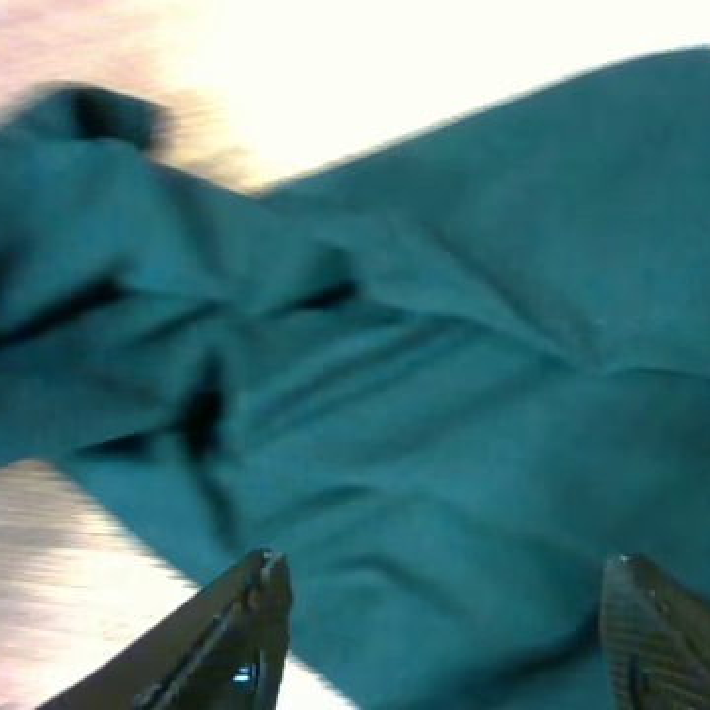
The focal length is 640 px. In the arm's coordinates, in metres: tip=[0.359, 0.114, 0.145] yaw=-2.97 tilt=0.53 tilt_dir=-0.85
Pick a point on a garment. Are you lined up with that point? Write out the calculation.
Garment: pixel (456, 367)
Where the gripper would land: (565, 453)
Gap right in the picture ≈ -0.043 m
Gap up in the picture ≈ 0.032 m
Picture right, in the arm's axes = (cos(yaw), sin(yaw)) = (cos(-2.97), sin(-2.97)) = (-0.985, -0.171)
Picture up, in the arm's axes = (-sin(yaw), cos(yaw)) = (0.171, -0.985)
Move = gap right * picture right + gap up * picture up = -0.043 * (-0.985, -0.171) + 0.032 * (0.171, -0.985) = (0.048, -0.024) m
Goal = tip + move = (0.359, 0.114) + (0.048, -0.024) = (0.407, 0.090) m
Distance to move = sqrt(0.048^2 + (-0.024)^2) = 0.054 m
Lined up (within 0.02 m)? 0.054 >= 0.02, so no
